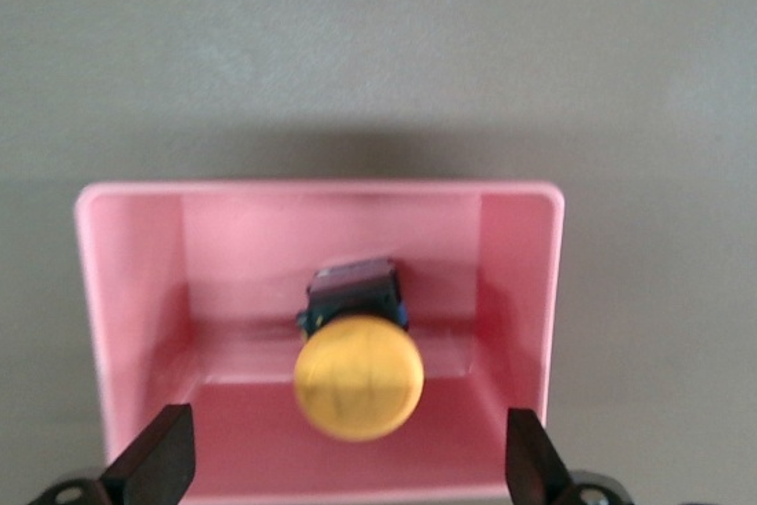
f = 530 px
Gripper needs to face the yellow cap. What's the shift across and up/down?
right by 0.0 in, up by 0.8 in
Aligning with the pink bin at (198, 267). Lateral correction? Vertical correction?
left by 2.7 in, up by 1.4 in
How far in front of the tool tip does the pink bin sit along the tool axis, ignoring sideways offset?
roughly 2.6 in
